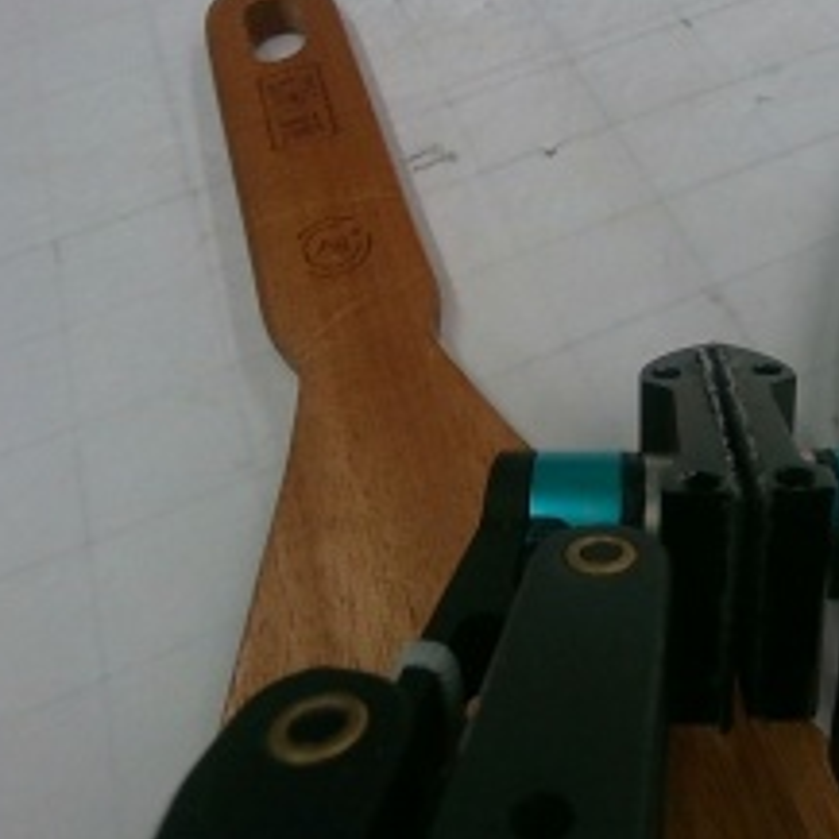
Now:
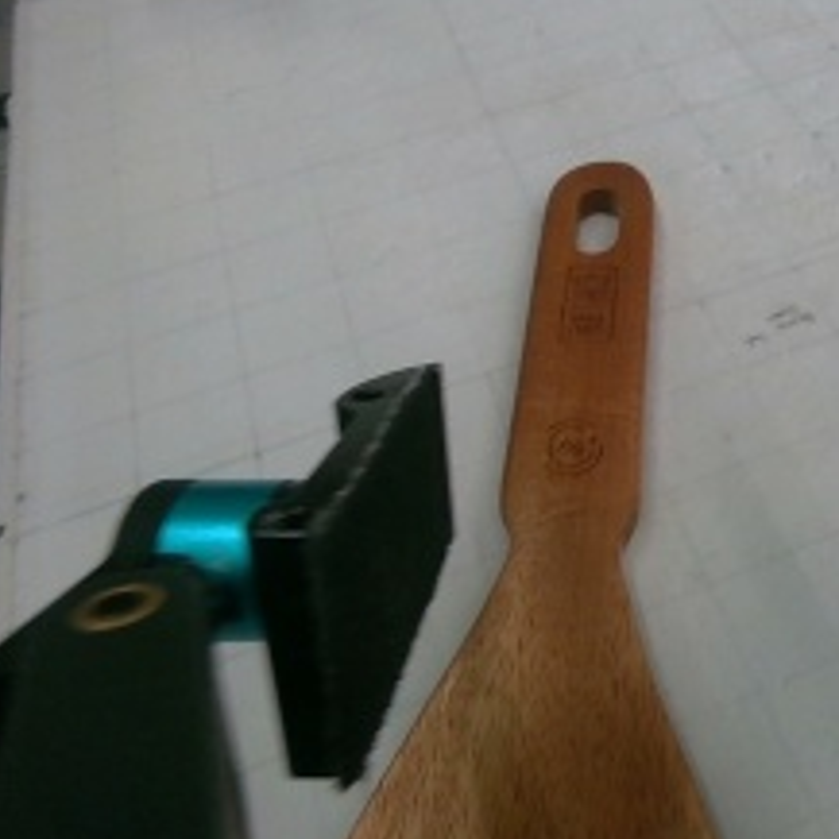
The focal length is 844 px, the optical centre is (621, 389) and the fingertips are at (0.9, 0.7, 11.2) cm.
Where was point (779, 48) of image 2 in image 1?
out of view
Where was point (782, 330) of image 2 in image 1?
[418, 172]
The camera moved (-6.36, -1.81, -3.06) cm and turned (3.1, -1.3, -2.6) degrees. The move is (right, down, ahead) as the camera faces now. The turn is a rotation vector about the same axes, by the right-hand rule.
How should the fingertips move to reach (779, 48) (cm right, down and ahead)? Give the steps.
Same point in image 1: out of view, so can't triangulate
Estimated depth ≈ 23.0 cm
Right of the camera = (x − centre x) × depth ÷ focal length = (779 − 621) × 23.0 ÷ 844 = 4.3 cm
Down from the camera = (y − centre y) × depth ÷ focal length = (48 − 389) × 23.0 ÷ 844 = -9.3 cm
From the fingertips = (right, down, depth) − fingertips = (4.3, -9.3, 23.0) − (0.9, 0.7, 11.2) = (3.4, -10.0, 11.8) cm
Between the fingers? no
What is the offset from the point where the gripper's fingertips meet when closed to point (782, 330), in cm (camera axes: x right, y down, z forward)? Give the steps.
Same point in image 1: (418, 172)
Lens distortion: small
Without the rotation = (418, 172) rotated by (-3.1, 1.3, 2.6) degrees = (449, 213)
Parallax in x = 449 − 782 = -333 px
Pixels from centre = 449 − 621 = -172 px
Depth = (focal length × move right − pixels from centre × move ahead) ÷ parallax = (844 × (-6.36) − (-172) × (-3.06)) ÷ (-333) = (-5367.84 − 526.32) ÷ (-333) = -5894.16 ÷ (-333) = 17.7 cm
Right of the camera = (x − centre x) × depth ÷ focal length = (782 − 621) × 17.7 ÷ 844 = 3.4 cm
Down from the camera = (y − centre y) × depth ÷ focal length = (330 − 389) × 17.7 ÷ 844 = -1.2 cm
From the fingertips = (right, down, depth) − fingertips = (3.4, -1.2, 17.7) − (0.9, 0.7, 11.2) = (2.5, -1.9, 6.5) cm
Between the fingers? no
